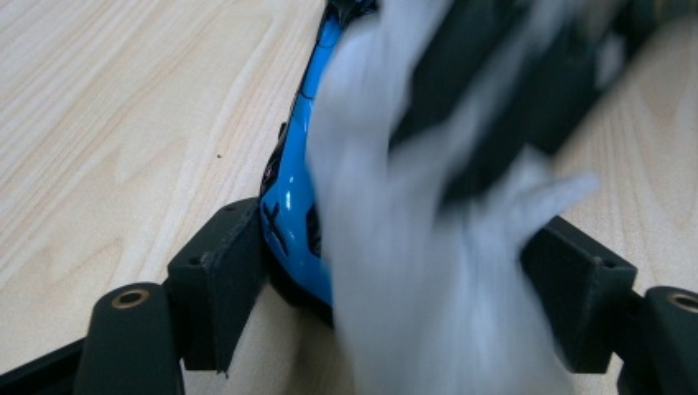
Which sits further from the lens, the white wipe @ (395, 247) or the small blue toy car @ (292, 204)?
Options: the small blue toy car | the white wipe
the small blue toy car
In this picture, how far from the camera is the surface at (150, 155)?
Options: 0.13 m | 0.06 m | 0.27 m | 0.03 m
0.13 m
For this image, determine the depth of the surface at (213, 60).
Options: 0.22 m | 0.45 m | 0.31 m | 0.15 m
0.15 m
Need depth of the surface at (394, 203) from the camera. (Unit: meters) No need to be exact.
0.06 m.
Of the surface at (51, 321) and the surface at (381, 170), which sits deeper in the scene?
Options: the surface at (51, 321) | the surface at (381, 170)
the surface at (51, 321)
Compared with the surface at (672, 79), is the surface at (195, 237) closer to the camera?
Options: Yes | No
Yes
